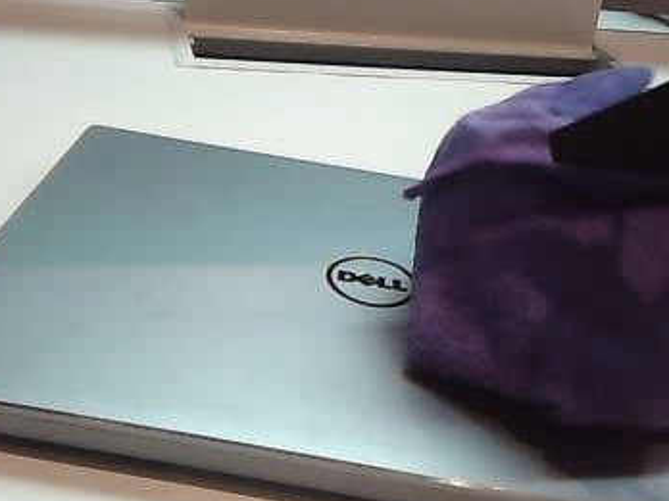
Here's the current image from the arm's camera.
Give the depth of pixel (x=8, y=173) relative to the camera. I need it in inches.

Looks like 17.8 in.

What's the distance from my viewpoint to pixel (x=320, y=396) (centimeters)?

Maybe 30.7 cm.

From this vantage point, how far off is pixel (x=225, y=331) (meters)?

The depth is 0.331 m.

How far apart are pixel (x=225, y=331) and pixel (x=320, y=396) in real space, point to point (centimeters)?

4.8 cm

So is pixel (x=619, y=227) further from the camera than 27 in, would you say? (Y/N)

N

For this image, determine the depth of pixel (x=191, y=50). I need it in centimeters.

Approximately 65.3 cm.

